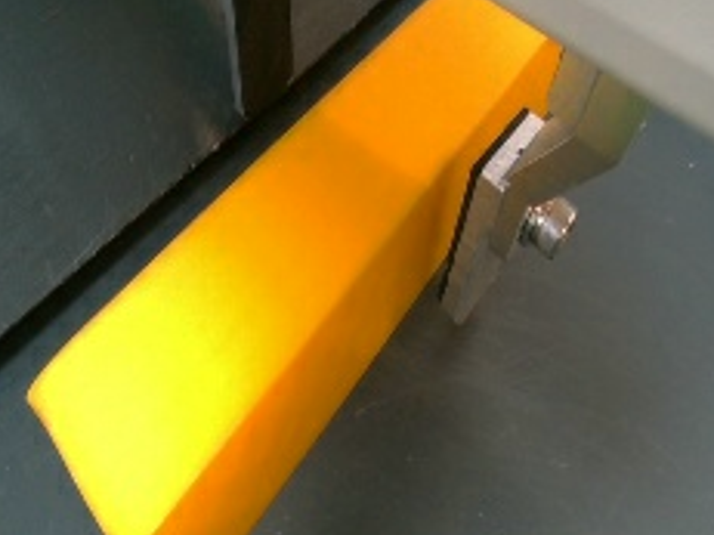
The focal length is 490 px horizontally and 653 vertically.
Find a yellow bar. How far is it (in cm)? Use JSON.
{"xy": [183, 409], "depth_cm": 9.0}
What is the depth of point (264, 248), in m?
0.108
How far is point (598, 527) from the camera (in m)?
0.113
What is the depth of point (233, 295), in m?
0.102
